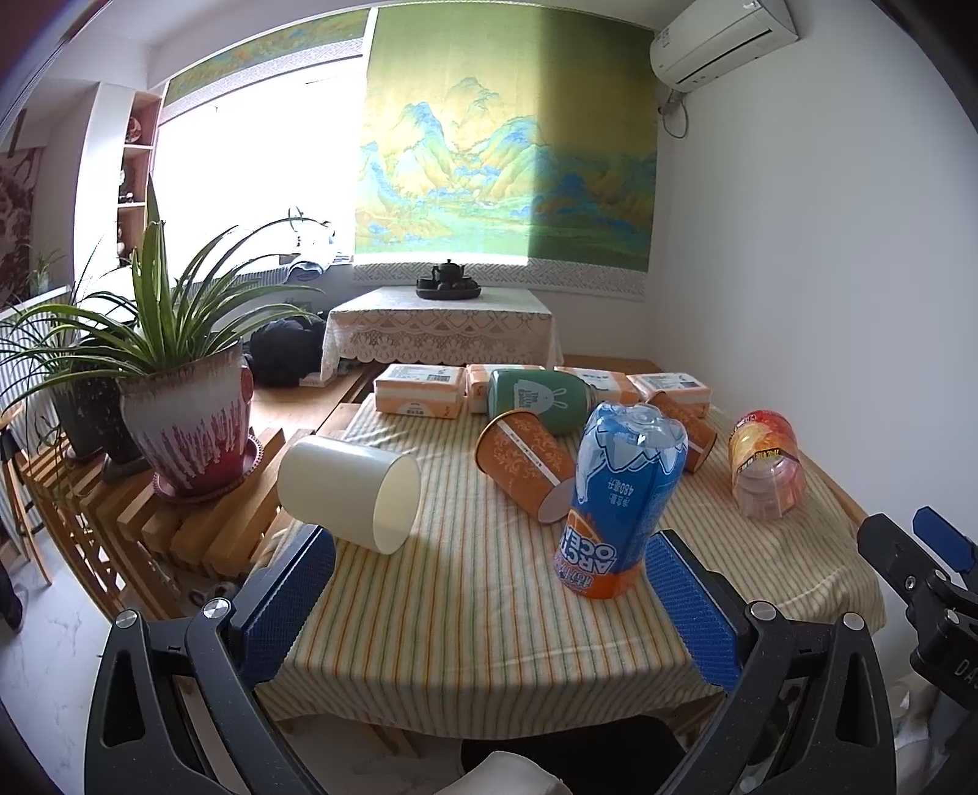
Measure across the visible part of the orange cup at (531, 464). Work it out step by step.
Real size: about 6.0 cm
Edge pixels: (506, 492), (555, 438)
Apparent size = sqrt((555 - 506)^2 + (492 - 438)^2) = 73 px
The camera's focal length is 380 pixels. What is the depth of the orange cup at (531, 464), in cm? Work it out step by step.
Distance = focal length * real size / apparent size = 380 * 6.0 / 73 = 31.2 cm
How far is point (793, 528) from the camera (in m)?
0.274
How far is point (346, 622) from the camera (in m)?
0.201
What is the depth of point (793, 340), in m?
0.872
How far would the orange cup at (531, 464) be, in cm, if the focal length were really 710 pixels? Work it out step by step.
Distance = focal length * real size / apparent size = 710 * 6.0 / 73 = 58.4 cm
